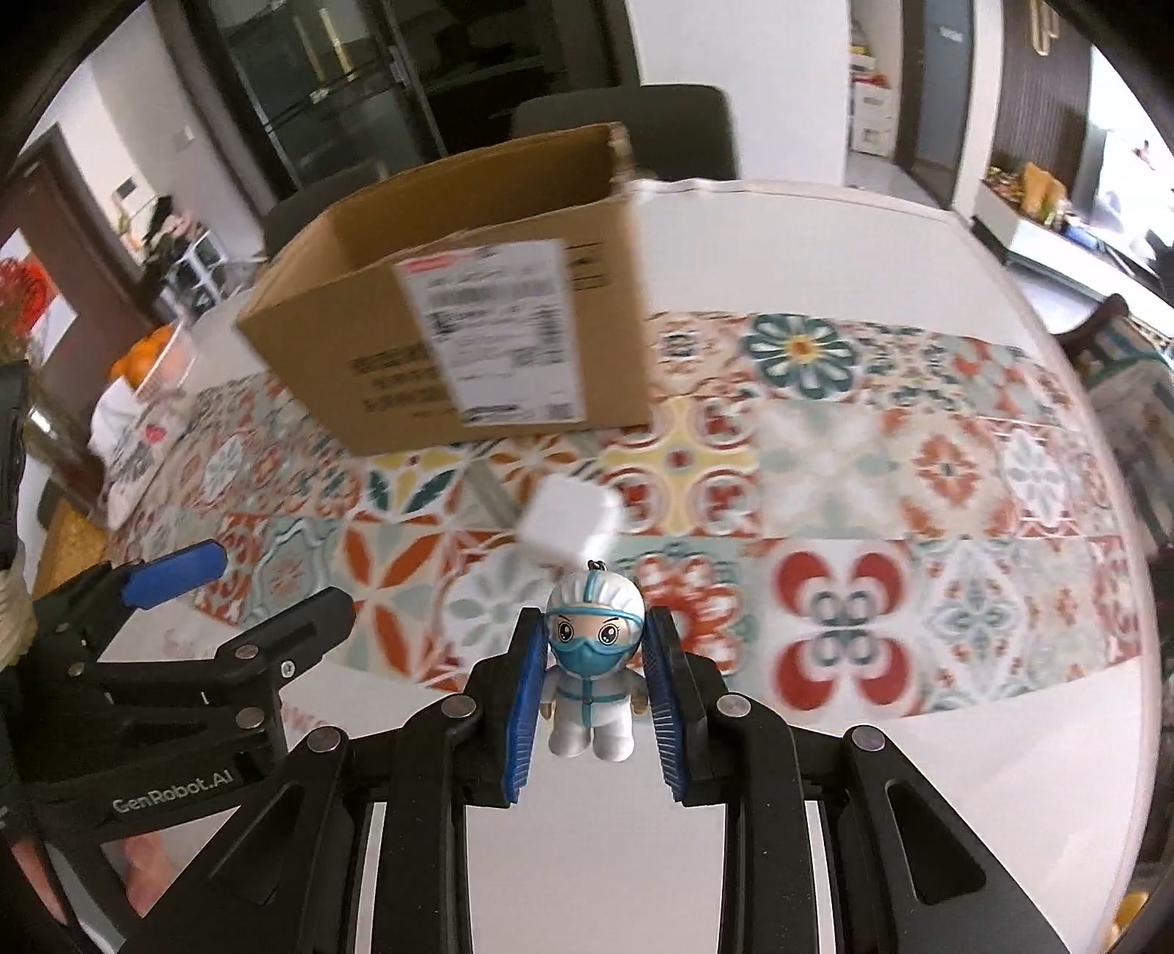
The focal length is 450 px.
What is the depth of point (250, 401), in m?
0.410
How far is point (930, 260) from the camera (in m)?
0.331
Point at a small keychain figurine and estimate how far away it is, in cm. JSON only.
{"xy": [596, 607], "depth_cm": 10.6}
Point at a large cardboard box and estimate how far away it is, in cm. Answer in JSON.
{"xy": [462, 299], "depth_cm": 18.9}
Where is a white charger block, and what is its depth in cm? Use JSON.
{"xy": [569, 525], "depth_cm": 22.6}
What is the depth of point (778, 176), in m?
1.040
